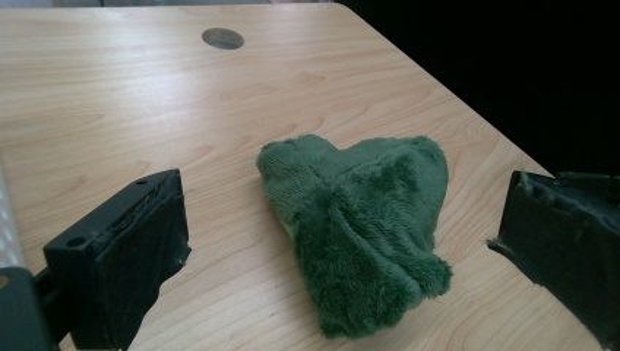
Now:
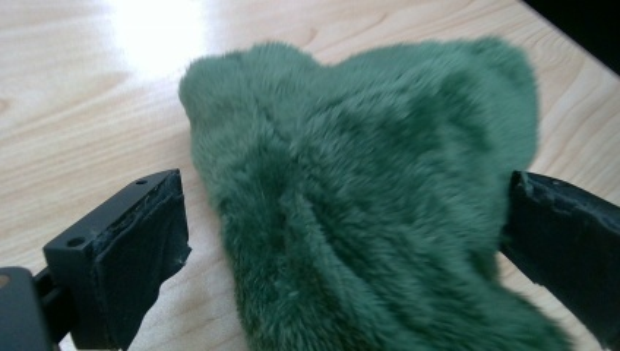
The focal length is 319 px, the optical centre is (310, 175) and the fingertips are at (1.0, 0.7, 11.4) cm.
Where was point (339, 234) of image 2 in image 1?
[354, 222]
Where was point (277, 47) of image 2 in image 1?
[311, 138]
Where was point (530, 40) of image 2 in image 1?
[463, 124]
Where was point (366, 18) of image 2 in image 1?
[354, 110]
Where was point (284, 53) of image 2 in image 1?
[316, 141]
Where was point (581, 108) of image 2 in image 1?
[495, 170]
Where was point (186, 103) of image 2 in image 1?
[263, 166]
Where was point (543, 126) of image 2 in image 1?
[469, 181]
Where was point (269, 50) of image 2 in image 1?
[308, 140]
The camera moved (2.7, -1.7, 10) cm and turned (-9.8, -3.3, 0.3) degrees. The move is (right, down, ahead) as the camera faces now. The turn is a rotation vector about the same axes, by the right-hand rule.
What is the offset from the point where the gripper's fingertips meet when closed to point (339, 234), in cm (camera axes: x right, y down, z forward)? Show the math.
Match in image 1: (354, 222)
Lens distortion: small
Corrected for the turn = (354, 222) rotated by (9.8, 3.3, -0.3) degrees = (372, 167)
Parallax in y = 167 − 234 = -67 px
Pixels from centre = 167 − 175 = -8 px
Depth = (focal length × move down − pixels from centre × move ahead) ÷ parallax = (319 × (-1.7) − (-8) × 10) ÷ (-67) = (-542.3 − (-80)) ÷ (-67) = -462.3 ÷ (-67) = 6.9 cm
Right of the camera = (x − centre x) × depth ÷ focal length = (339 − 310) × 6.9 ÷ 319 = 0.6 cm
Down from the camera = (y − centre y) × depth ÷ focal length = (234 − 175) × 6.9 ÷ 319 = 1.3 cm
From the fingertips = (right, down, depth) − fingertips = (0.6, 1.3, 6.9) − (1.0, 0.7, 11.4) = (-0.4, 0.6, -4.5) cm
If I closed now, would that point be between the fingertips? maybe
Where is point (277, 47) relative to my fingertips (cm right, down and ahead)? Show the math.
Match in image 1: (311, 138)
Lens distortion: small
Corrected for the turn = (311, 138) rotated by (9.8, 3.3, -0.3) degrees = (329, 81)
Parallax in x = 329 − 277 = 52 px
Pixels from centre = 329 − 310 = 19 px
Depth = (focal length × move right − pixels from centre × move ahead) ÷ parallax = (319 × 2.7 − 19 × 10) ÷ 52 = (861.3 − 190) ÷ 52 = 671.3 ÷ 52 = 12.9 cm
Right of the camera = (x − centre x) × depth ÷ focal length = (277 − 310) × 12.9 ÷ 319 = -1.3 cm
Down from the camera = (y − centre y) × depth ÷ focal length = (47 − 175) × 12.9 ÷ 319 = -5.2 cm
From the fingertips = (right, down, depth) − fingertips = (-1.3, -5.2, 12.9) − (1.0, 0.7, 11.4) = (-2.3, -5.9, 1.5) cm
If I closed now, would that point be between the fingertips? no
